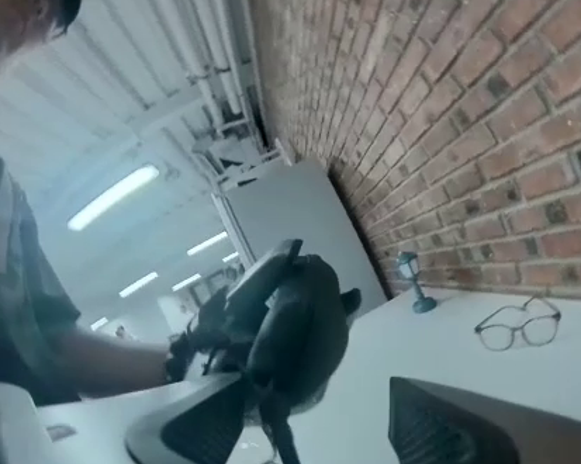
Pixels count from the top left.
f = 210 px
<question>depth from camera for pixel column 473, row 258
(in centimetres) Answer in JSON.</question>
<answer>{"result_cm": 42.7}</answer>
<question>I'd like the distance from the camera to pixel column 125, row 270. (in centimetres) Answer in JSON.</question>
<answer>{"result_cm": 347.5}</answer>
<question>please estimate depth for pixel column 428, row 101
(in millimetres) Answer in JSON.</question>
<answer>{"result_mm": 400}</answer>
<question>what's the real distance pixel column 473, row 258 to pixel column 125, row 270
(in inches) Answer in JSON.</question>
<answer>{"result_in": 185.4}</answer>
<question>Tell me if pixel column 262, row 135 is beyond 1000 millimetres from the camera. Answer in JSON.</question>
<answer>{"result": true}</answer>
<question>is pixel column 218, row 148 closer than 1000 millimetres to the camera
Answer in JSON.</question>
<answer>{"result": false}</answer>
